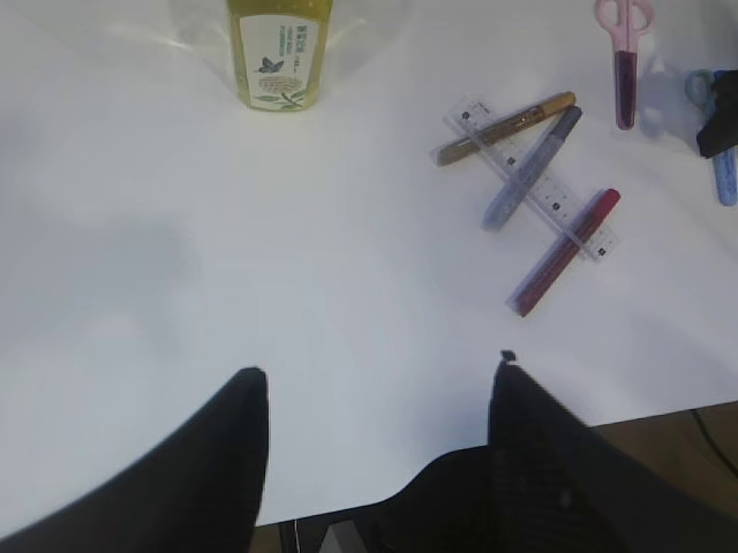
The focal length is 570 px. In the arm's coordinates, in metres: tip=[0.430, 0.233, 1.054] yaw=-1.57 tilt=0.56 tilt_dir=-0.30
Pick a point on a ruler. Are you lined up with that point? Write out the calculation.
Ruler: pixel (551, 201)
Going straight down, the gripper lands at: (298, 367)
Gap right in the picture ≈ 0.195 m
Gap up in the picture ≈ 0.130 m
Picture right, in the arm's axes = (cos(yaw), sin(yaw)) = (cos(-1.57), sin(-1.57)) = (0.001, -1.000)
Picture up, in the arm's axes = (-sin(yaw), cos(yaw)) = (1.000, 0.001)
Move = gap right × picture right + gap up × picture up = 0.195 × (0.001, -1.000) + 0.130 × (1.000, 0.001) = (0.130, -0.195) m
Goal = tip + move = (0.430, 0.233) + (0.130, -0.195) = (0.560, 0.038) m
Distance to move = √(0.130² + (-0.195)²) = 0.234 m
Lined up (within 0.02 m)? 0.234 ≥ 0.02, so no
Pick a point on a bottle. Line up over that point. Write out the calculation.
Bottle: pixel (278, 35)
Going straight down, the gripper lands at: (298, 367)
Gap right in the picture ≈ -0.023 m
Gap up in the picture ≈ 0.186 m
Picture right, in the arm's axes = (cos(yaw), sin(yaw)) = (cos(-1.57), sin(-1.57)) = (0.001, -1.000)
Picture up, in the arm's axes = (-sin(yaw), cos(yaw)) = (1.000, 0.001)
Move = gap right × picture right + gap up × picture up = -0.023 × (0.001, -1.000) + 0.186 × (1.000, 0.001) = (0.186, 0.023) m
Goal = tip + move = (0.430, 0.233) + (0.186, 0.023) = (0.616, 0.256) m
Distance to move = √(0.186² + 0.023²) = 0.187 m
Lined up already (within 0.02 m)? 0.187 ≥ 0.02, so no
